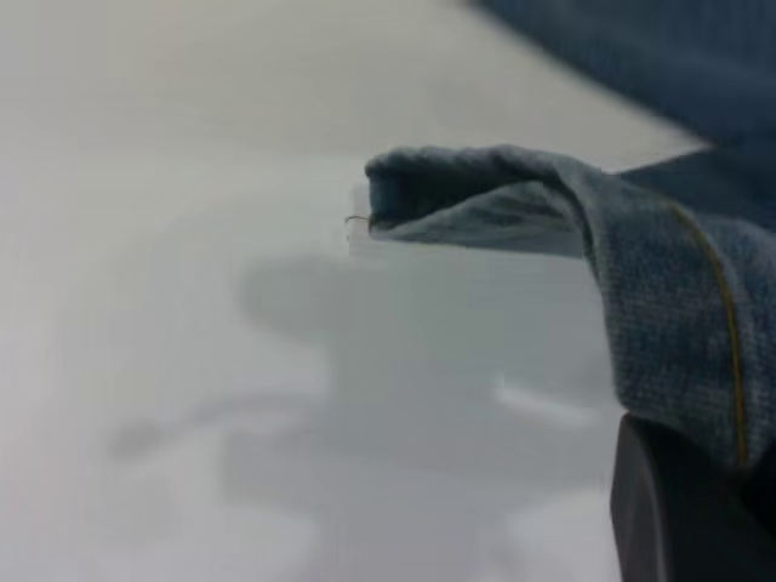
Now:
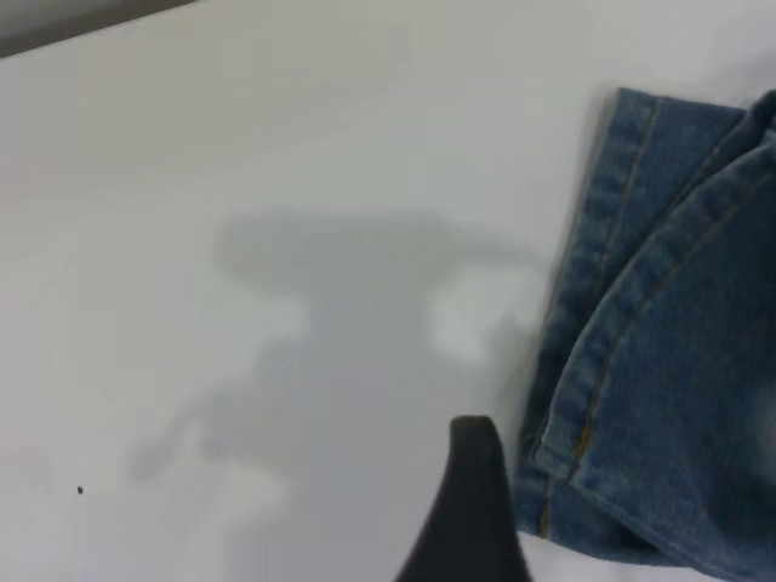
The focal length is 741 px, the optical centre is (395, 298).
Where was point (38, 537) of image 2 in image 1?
out of view
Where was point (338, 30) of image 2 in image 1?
out of view
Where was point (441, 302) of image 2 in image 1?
out of view
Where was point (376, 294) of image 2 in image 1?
out of view
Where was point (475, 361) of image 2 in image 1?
out of view
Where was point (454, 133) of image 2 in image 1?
out of view
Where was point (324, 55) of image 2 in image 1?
out of view
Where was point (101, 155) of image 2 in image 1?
out of view
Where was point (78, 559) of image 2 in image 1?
out of view
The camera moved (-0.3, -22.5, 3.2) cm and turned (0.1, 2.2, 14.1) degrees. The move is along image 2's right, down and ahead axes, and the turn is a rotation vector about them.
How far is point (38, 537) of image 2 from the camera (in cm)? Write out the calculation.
Match in image 1: out of view, so can't triangulate
Depth by eye ≈ 25.7 cm
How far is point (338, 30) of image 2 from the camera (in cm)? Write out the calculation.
Match in image 1: out of view, so can't triangulate
Depth by eye ≈ 29.6 cm
